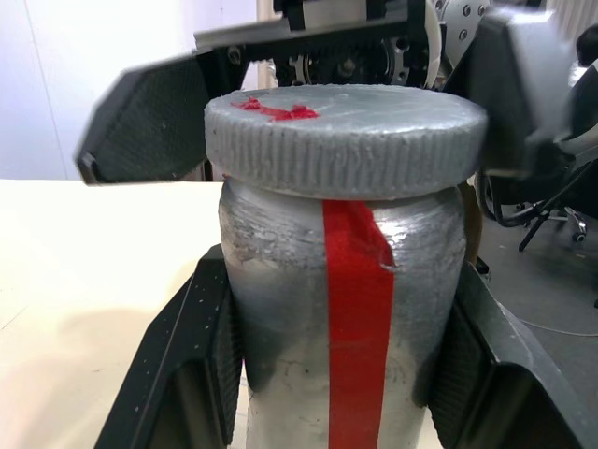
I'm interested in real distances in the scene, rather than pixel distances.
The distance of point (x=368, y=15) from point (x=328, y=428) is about 10.5 cm.
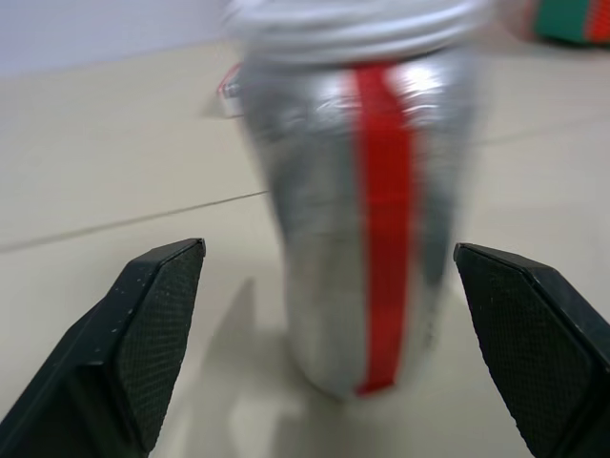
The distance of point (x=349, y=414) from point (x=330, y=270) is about 5.0 cm.
